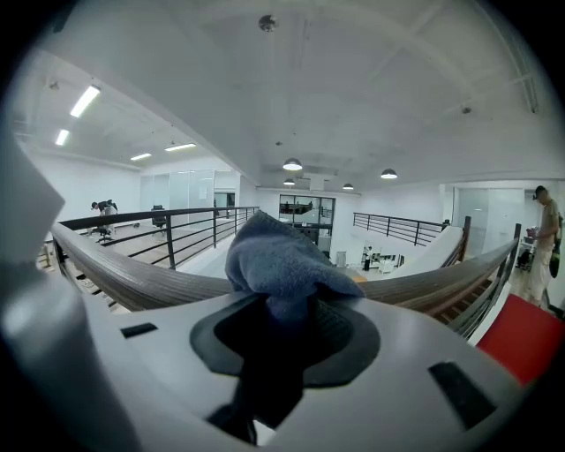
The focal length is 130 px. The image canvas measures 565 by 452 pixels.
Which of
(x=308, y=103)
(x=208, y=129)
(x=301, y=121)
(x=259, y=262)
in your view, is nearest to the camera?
(x=259, y=262)

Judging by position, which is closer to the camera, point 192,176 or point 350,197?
point 192,176

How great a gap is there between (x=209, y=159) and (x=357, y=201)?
8572 millimetres

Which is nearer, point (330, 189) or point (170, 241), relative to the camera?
point (170, 241)

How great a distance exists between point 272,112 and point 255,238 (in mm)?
3776

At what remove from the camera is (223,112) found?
2.089 m

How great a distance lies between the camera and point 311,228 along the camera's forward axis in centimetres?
872.4

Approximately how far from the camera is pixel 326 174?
623.7 cm

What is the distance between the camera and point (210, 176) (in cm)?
496.9

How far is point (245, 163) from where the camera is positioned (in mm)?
4238

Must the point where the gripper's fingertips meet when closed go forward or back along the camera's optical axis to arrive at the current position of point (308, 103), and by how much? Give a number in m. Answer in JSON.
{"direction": "forward", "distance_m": 2.259}

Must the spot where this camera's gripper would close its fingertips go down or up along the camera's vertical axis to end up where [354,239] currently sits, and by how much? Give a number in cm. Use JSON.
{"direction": "down", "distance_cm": 105.7}

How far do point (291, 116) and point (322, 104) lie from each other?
85.0cm

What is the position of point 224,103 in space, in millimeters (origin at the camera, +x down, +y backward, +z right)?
(-2332, -1977, -1143)

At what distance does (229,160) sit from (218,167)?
247.0 centimetres

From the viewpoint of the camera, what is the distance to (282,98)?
7.436 ft

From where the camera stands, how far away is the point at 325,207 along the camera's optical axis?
8.564m

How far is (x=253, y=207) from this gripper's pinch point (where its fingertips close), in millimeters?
6820

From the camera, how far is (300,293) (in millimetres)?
87

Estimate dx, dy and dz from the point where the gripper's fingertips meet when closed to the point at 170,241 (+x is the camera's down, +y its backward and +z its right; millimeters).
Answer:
(214, -1416, -1547)

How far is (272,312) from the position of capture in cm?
9.2

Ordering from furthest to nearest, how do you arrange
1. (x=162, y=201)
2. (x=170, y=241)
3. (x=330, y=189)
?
1. (x=330, y=189)
2. (x=162, y=201)
3. (x=170, y=241)

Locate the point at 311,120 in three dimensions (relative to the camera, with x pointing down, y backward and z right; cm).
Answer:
(-263.6, -292.2, 73.3)

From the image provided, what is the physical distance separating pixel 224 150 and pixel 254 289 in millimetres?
3361

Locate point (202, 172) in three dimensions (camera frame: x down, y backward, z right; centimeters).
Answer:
(-208.8, -491.8, -336.7)

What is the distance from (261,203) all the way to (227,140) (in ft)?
18.715

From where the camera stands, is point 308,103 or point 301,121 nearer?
point 308,103
